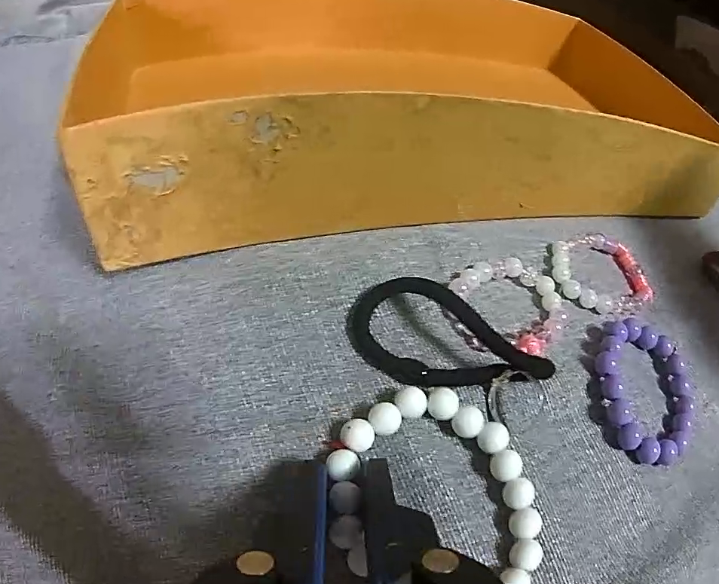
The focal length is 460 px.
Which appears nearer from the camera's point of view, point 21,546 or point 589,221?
point 21,546

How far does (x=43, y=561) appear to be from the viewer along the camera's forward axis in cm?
9.0

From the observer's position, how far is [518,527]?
0.114 m

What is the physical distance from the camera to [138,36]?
0.810 feet

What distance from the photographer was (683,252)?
227 mm

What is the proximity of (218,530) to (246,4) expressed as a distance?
0.993 ft

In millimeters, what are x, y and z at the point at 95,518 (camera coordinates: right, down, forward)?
(-74, 61, 102)

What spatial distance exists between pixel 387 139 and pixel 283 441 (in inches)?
4.01

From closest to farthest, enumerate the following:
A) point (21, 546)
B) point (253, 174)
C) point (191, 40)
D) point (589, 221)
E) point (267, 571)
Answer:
point (267, 571) < point (21, 546) < point (253, 174) < point (589, 221) < point (191, 40)

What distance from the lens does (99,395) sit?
12.7cm

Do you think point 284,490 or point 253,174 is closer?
point 284,490

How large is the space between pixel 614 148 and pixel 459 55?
20.3cm

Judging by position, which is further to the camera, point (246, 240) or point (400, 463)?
point (246, 240)

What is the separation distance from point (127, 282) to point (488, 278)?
13.6cm

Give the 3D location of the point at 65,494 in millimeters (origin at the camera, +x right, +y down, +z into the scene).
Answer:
(-86, 56, 105)

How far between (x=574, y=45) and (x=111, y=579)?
1.539ft

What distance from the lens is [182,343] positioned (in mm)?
143

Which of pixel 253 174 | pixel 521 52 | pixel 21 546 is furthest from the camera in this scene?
pixel 521 52

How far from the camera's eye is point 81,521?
10.1 cm

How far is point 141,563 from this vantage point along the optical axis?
9.7 cm

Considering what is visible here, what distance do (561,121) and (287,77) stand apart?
17.3cm

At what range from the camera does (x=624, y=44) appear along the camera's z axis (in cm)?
71.7

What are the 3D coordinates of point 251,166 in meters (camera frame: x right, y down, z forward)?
(-0.034, -0.041, 0.142)
